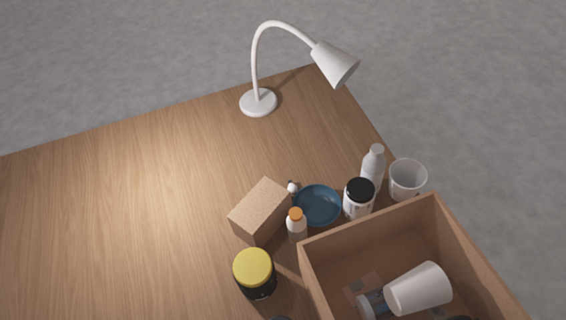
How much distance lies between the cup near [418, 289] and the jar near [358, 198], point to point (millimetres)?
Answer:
228
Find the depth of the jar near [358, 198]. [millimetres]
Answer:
812
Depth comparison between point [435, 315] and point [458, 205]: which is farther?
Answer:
point [458, 205]
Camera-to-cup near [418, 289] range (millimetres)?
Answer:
656
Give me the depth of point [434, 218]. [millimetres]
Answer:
759
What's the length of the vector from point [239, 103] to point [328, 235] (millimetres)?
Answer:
610
